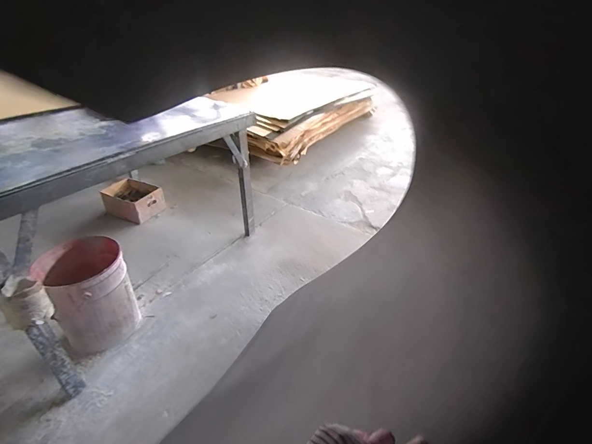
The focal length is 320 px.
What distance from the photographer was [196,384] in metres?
1.23

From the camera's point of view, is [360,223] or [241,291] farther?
[360,223]

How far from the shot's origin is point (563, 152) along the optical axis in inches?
27.65

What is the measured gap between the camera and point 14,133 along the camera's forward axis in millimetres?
1264

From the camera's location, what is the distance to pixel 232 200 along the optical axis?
2.33 m

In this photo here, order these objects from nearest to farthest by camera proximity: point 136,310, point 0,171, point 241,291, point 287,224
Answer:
point 0,171, point 136,310, point 241,291, point 287,224

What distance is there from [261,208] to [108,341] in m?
1.20

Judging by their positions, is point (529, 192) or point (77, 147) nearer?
point (529, 192)

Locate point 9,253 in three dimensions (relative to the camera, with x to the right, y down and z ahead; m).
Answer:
(-0.833, 0.091, 0.939)

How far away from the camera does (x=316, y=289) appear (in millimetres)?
1226

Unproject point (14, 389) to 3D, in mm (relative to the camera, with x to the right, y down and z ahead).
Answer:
(-1030, 614, 1180)

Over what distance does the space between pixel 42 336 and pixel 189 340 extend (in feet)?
1.69

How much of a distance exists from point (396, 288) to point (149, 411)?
97.2 centimetres

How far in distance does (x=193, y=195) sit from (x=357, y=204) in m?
1.22

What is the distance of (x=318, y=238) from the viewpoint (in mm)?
2035

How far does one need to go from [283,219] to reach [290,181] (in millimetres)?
620

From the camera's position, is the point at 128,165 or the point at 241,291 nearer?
the point at 128,165

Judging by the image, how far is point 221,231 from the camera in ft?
6.74

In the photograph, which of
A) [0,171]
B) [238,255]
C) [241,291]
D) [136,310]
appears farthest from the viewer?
[238,255]

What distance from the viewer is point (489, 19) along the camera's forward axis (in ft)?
2.53

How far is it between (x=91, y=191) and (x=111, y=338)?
4.025 feet

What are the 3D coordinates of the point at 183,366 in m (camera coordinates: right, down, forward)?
(-0.448, 0.575, 1.288)

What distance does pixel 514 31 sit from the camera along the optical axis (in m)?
0.74
